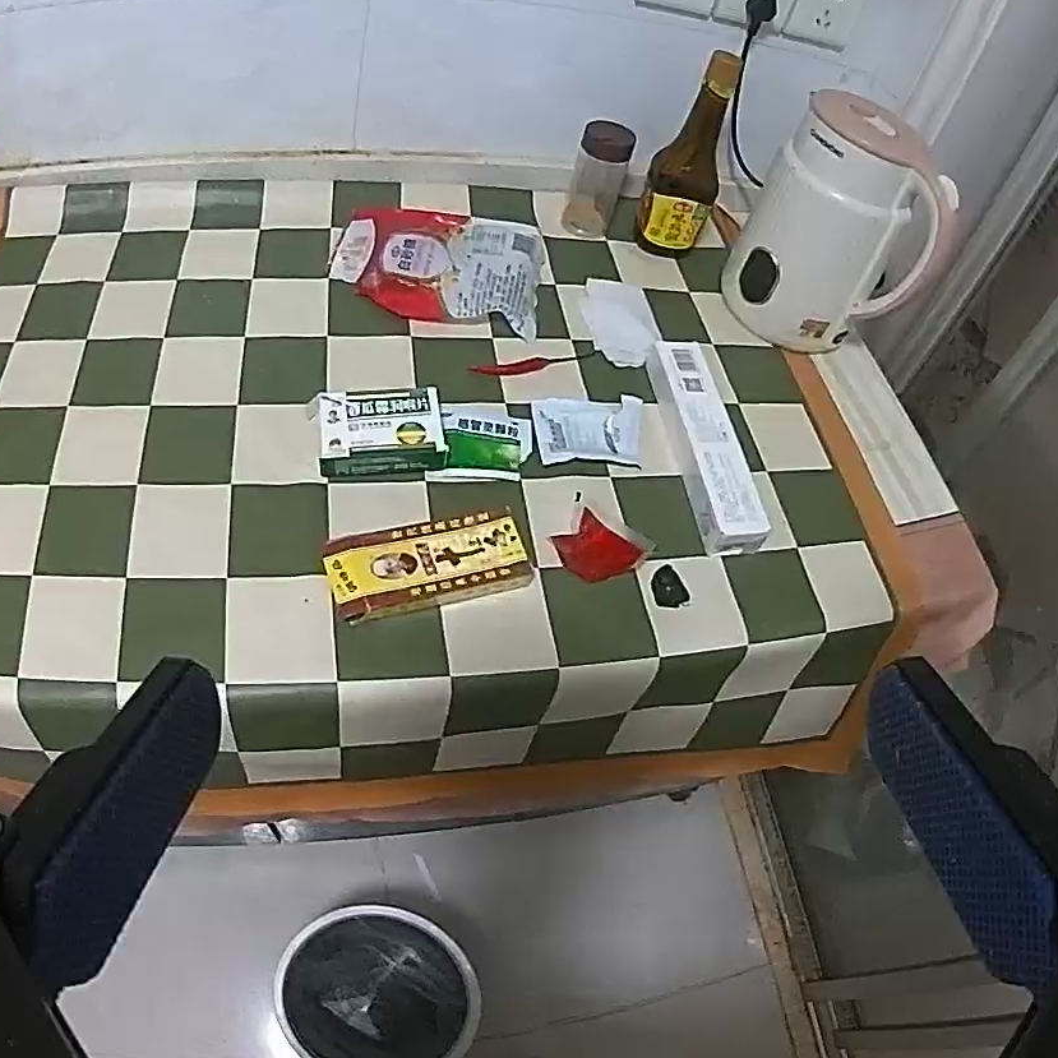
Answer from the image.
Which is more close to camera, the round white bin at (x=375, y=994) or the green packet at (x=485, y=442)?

The green packet.

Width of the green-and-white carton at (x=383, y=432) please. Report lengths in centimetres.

Roughly 7.0cm.

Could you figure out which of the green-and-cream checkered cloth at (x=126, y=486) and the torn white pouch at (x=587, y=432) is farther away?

The torn white pouch.

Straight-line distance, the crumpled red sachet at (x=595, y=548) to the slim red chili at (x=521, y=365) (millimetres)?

Roughly 216mm.

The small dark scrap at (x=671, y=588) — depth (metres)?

Roughly 0.591m.

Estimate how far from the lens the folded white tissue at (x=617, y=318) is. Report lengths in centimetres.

Roughly 77.5cm.

